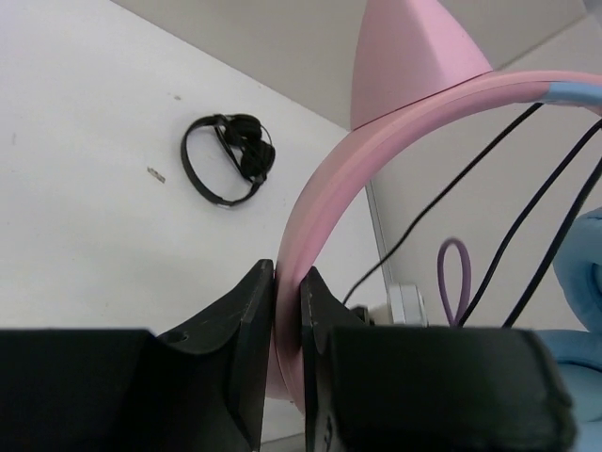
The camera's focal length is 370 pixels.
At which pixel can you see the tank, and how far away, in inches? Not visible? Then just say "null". null
Point [148, 104]: less than 18 inches from camera? no
